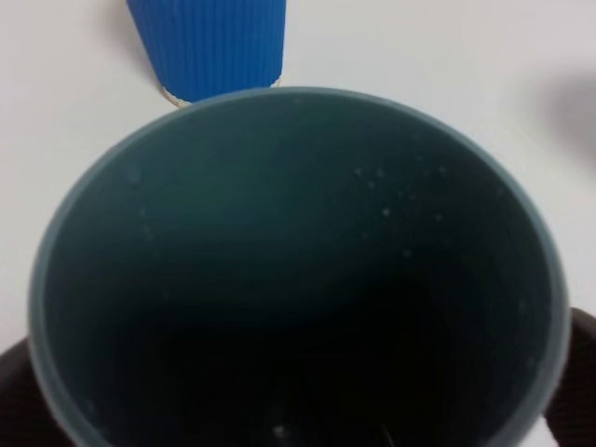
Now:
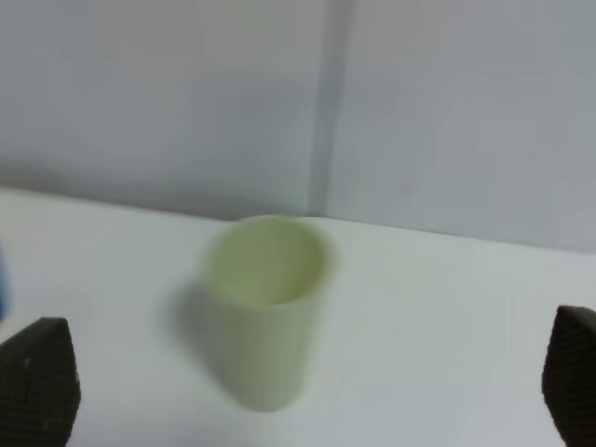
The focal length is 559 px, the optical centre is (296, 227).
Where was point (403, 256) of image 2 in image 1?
out of view
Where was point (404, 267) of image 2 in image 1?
out of view
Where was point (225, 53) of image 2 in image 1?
out of view
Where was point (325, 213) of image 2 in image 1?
out of view
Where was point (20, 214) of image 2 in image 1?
out of view
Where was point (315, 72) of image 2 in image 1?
out of view
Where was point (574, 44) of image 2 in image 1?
out of view
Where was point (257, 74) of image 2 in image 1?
out of view
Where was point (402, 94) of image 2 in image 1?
out of view
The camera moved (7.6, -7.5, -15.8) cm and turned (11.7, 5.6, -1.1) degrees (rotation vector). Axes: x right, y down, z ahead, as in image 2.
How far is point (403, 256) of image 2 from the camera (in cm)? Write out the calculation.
In image 1: out of view, so can't triangulate
Depth by eye ~ 48.0 cm
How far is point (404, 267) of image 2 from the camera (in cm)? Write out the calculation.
In image 1: out of view, so can't triangulate
Depth by eye ~ 46.7 cm
